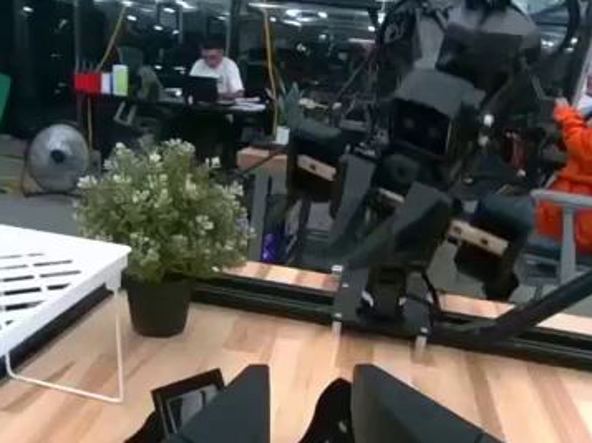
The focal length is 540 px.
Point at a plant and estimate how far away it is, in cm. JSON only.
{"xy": [156, 208], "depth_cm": 51.7}
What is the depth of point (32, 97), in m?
4.243
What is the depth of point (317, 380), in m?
0.563
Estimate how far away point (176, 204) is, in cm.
52.9
